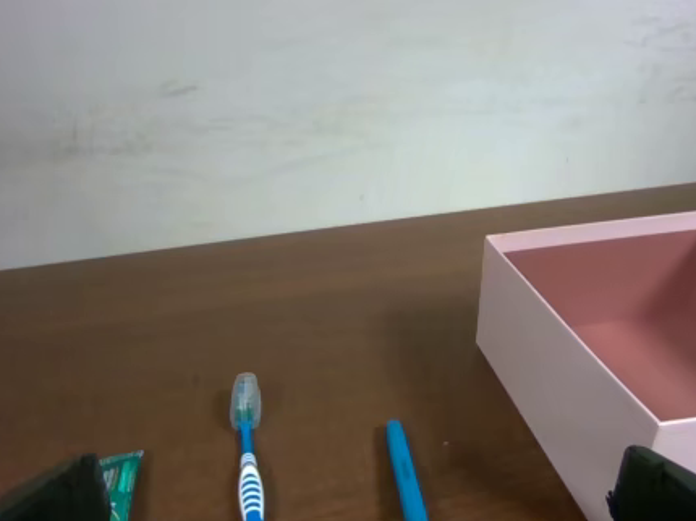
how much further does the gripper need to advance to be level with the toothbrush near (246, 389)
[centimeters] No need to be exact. 22 cm
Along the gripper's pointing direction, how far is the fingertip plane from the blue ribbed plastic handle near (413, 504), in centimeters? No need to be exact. 13 cm
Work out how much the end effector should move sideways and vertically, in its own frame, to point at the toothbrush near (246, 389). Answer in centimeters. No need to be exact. 8 cm left, 14 cm down
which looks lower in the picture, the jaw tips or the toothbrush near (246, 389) the jaw tips
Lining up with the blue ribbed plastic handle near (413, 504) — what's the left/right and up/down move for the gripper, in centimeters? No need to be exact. 3 cm right, 15 cm down
